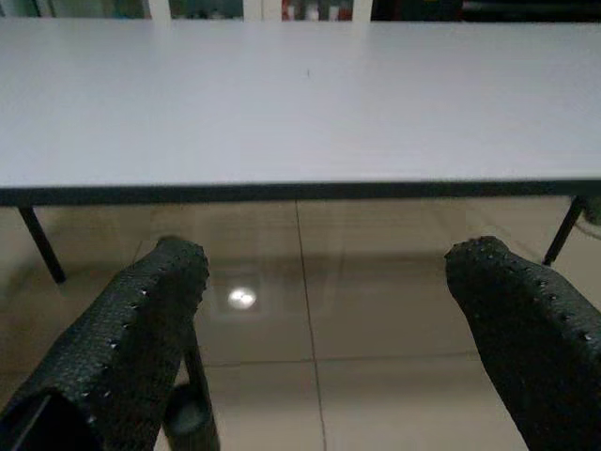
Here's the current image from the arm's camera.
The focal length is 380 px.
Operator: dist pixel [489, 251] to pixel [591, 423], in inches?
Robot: 1.5 inches
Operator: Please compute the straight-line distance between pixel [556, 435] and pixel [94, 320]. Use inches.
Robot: 3.3 inches
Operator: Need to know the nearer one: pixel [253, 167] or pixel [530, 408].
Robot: Pixel [530, 408]
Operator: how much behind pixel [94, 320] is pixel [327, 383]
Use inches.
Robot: 32.8 inches
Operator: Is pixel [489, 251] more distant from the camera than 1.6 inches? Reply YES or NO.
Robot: YES
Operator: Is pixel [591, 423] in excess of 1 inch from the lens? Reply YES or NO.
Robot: YES
